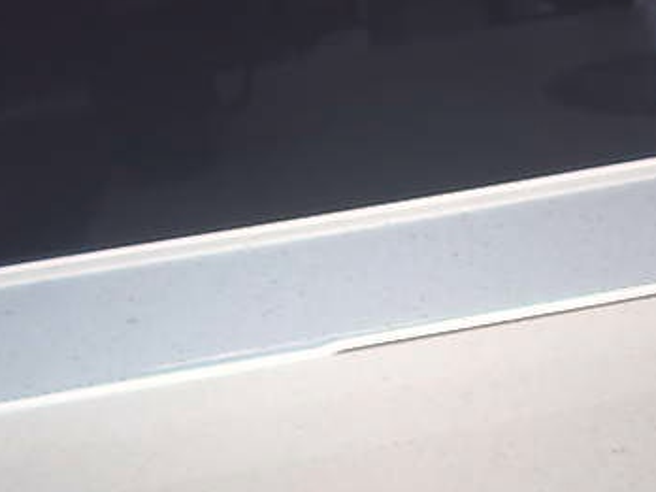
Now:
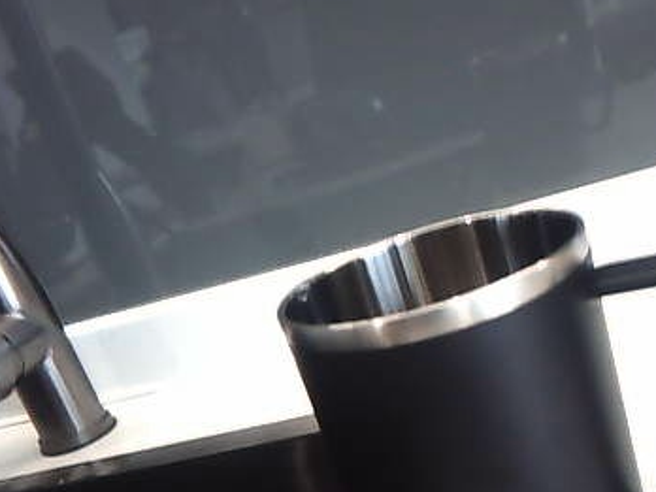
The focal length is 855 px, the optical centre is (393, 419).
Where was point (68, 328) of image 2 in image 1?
out of view
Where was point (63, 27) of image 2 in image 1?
out of view
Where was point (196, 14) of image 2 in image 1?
out of view
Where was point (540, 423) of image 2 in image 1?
out of view
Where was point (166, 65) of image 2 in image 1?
out of view
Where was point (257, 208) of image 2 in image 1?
out of view
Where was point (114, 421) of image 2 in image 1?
out of view
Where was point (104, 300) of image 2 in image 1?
out of view
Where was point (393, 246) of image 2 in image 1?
out of view
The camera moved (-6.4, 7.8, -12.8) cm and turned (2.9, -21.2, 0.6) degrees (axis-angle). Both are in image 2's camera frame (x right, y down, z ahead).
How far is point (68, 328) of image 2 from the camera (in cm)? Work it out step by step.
Match in image 1: out of view, so can't triangulate
Depth ≈ 58.6 cm
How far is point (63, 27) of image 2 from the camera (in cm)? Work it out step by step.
Match in image 1: out of view, so can't triangulate
Depth ≈ 50.7 cm
